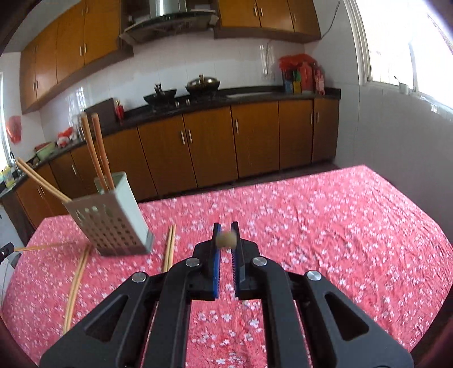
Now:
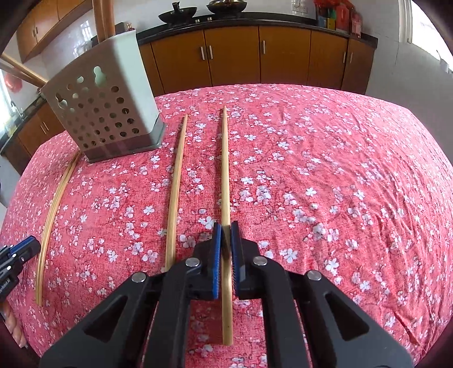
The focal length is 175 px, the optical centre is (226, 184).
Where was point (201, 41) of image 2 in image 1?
[181, 125]
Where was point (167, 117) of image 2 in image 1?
[154, 227]
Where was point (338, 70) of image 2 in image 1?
[307, 133]
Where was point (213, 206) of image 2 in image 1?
hidden
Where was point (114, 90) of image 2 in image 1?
[118, 219]
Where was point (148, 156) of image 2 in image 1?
[144, 259]
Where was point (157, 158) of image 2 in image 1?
[151, 261]
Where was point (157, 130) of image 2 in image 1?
[148, 240]
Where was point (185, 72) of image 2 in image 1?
[168, 155]
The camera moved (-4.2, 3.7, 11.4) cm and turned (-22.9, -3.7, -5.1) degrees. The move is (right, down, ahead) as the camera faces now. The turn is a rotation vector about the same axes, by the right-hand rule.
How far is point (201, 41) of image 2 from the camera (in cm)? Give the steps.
Match in image 1: (181, 125)
Lens distortion: too large to triangulate
Depth by eye ≈ 86.1 cm
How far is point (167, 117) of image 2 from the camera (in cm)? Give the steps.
Match in image 1: (154, 227)
Lens distortion: too large to triangulate
Depth by eye ≈ 23.3 cm
